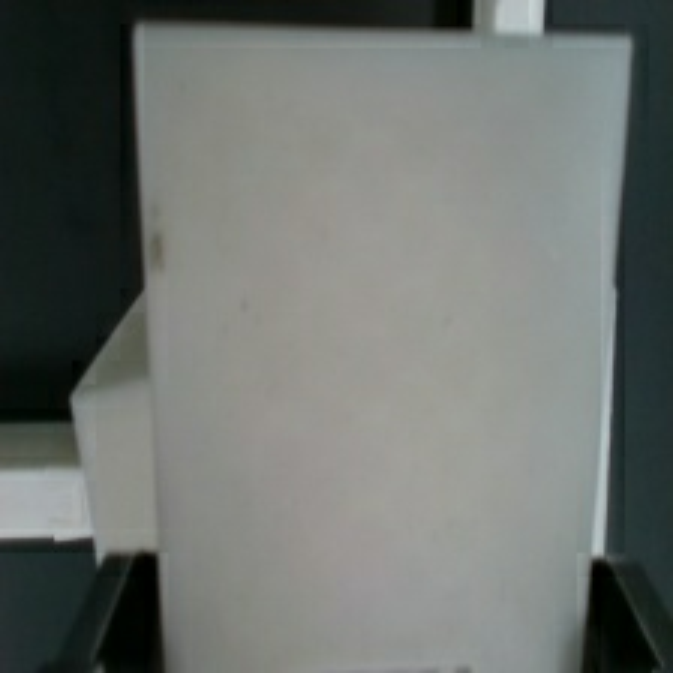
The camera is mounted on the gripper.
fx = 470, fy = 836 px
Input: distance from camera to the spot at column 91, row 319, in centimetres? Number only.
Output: 23.8
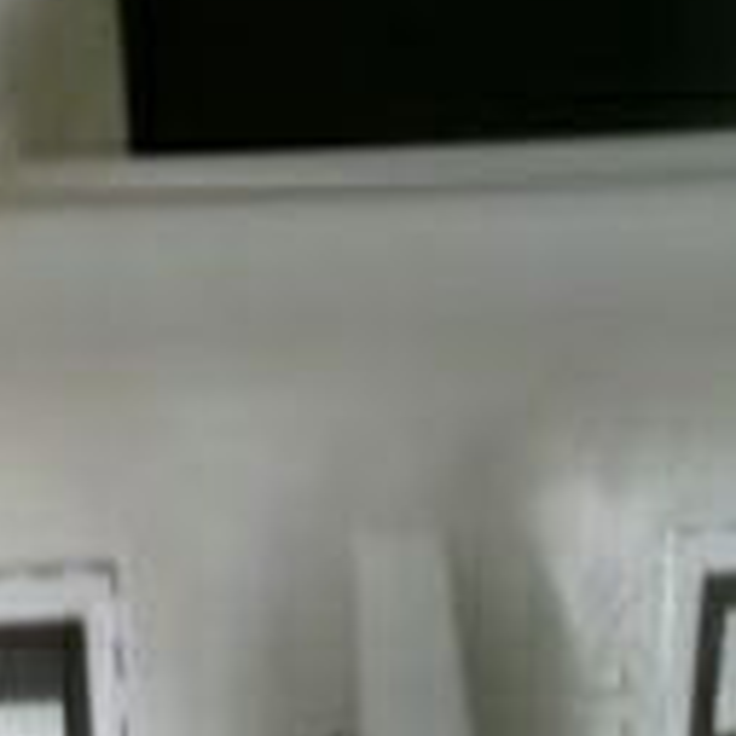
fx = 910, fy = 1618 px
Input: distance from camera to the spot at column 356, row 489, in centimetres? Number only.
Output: 10.4
